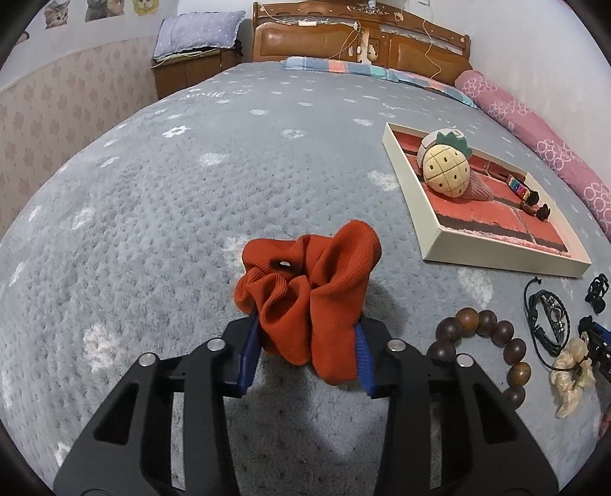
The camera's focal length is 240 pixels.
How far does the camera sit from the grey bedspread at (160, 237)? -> 16.3 centimeters
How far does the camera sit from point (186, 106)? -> 46.4 centimeters
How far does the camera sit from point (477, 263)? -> 16.6 centimeters
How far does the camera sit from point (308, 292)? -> 9.9 centimeters
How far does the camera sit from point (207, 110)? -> 42.0 centimeters
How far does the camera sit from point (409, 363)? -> 6.6 centimeters
